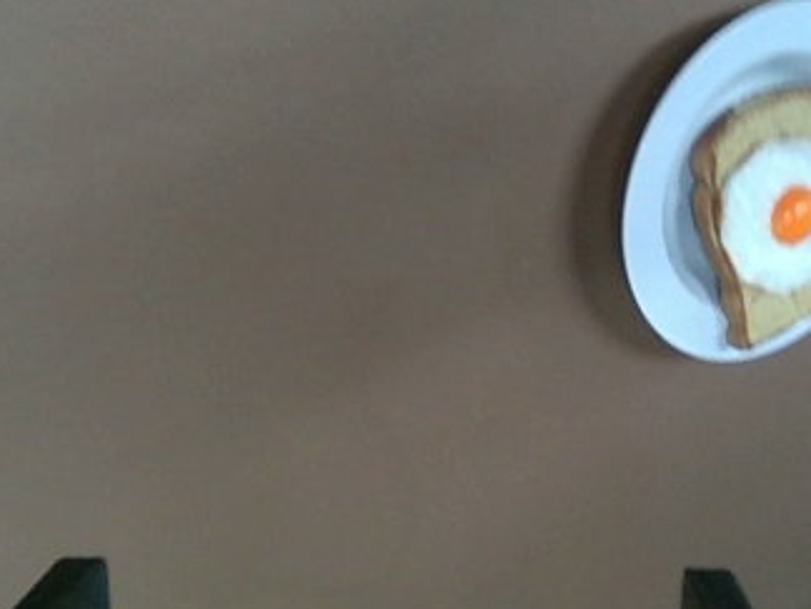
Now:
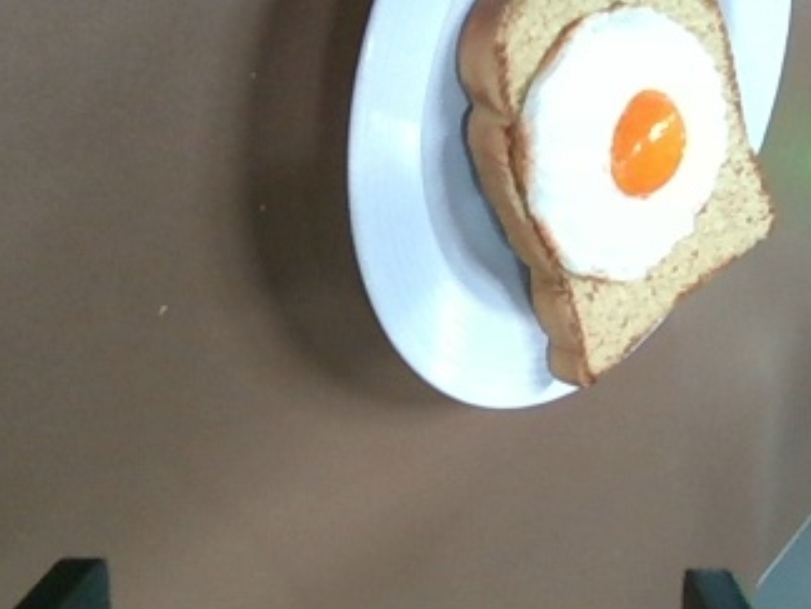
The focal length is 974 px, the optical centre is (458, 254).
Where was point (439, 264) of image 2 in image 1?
[667, 267]
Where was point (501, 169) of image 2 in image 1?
[708, 220]
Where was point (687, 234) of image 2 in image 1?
out of view
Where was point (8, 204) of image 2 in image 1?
[473, 202]
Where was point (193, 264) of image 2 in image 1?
[543, 244]
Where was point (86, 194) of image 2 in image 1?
[504, 203]
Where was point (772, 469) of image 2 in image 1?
out of view
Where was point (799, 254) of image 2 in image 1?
out of view
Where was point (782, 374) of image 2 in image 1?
out of view
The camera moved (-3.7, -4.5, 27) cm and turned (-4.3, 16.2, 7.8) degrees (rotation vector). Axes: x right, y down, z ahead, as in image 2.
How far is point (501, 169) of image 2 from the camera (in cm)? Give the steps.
In image 1: (708, 220)
Lens distortion: small
Corrected for the turn = (708, 220) rotated by (4.3, -16.2, -7.8) degrees = (417, 134)
Disparity in x = 417 - 501 = -84 px
Pixels from centre = 417 - 458 = -41 px
Depth = (focal length * move right - pixels from centre * move ahead) / disparity = (974 * (-3.7) - (-41) * 27) / (-84) = (-3603.8 - (-1107)) / (-84) = -2496.8 / (-84) = 29.7 cm
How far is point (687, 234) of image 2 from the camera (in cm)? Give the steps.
In image 1: out of view, so can't triangulate
Depth by eye ~ 35.1 cm
